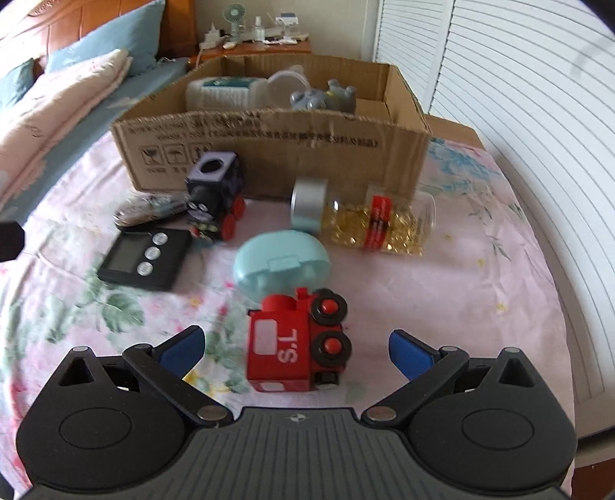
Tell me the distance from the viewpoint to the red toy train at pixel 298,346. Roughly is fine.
130 mm
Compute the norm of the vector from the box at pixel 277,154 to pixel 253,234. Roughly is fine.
61 mm
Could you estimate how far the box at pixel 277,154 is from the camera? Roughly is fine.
193 mm
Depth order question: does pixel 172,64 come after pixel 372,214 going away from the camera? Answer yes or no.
yes
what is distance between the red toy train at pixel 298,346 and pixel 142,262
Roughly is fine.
129 mm
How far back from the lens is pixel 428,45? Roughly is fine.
591 mm
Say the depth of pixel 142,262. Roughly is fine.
183 mm
